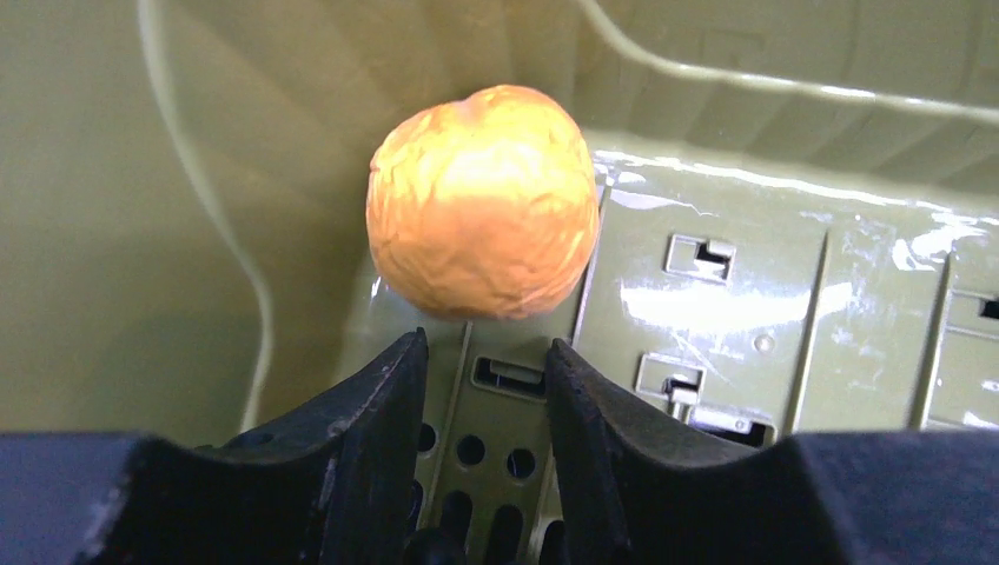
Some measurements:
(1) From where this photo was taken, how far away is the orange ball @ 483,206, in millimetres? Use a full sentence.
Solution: In camera coordinates, the orange ball @ 483,206 has a depth of 99 mm.
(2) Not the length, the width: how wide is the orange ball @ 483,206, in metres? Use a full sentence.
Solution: The real-world width of the orange ball @ 483,206 is close to 0.051 m.
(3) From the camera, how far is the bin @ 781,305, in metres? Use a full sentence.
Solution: Measured from the camera, the bin @ 781,305 is 0.144 m away.
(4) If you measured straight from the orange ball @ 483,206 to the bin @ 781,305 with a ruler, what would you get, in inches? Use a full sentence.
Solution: The vector from the orange ball @ 483,206 to the bin @ 781,305 has a length of 3.9 in.
